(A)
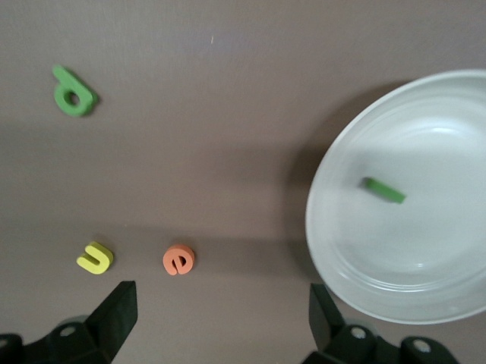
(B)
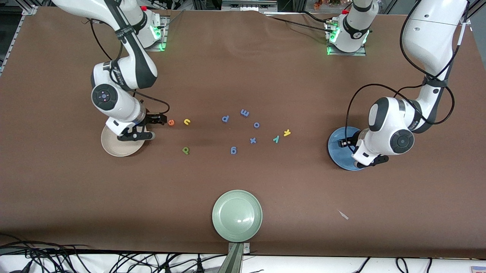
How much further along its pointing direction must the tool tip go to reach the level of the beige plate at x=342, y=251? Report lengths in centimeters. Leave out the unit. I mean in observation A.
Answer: 8.0
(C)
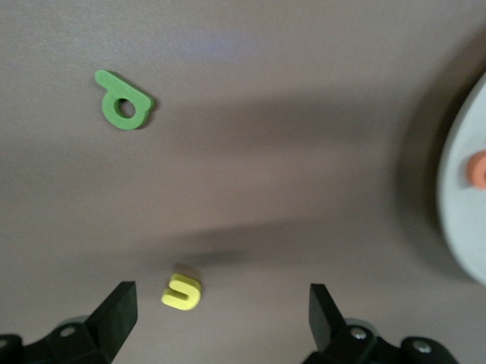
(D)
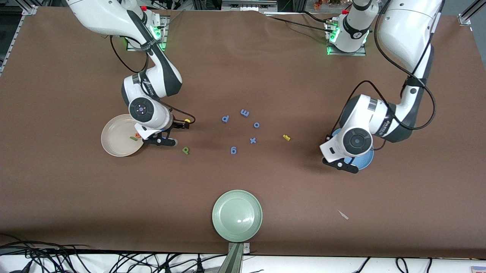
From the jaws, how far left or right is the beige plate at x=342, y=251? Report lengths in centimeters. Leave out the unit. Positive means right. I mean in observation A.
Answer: 9.3
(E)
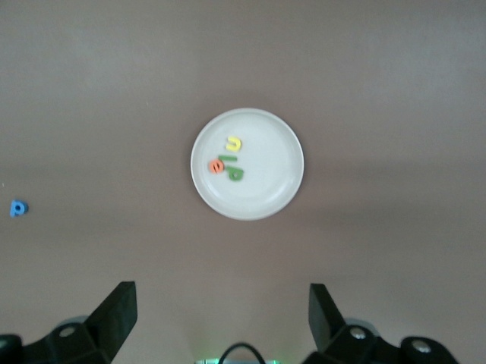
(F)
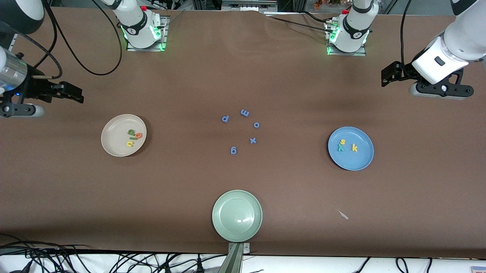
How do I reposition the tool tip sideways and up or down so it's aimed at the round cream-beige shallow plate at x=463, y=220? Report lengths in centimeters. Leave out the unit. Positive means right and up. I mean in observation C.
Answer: (16.1, 3.0)
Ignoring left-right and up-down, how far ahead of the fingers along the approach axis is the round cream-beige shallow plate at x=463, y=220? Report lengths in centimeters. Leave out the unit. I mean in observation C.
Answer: 3.7
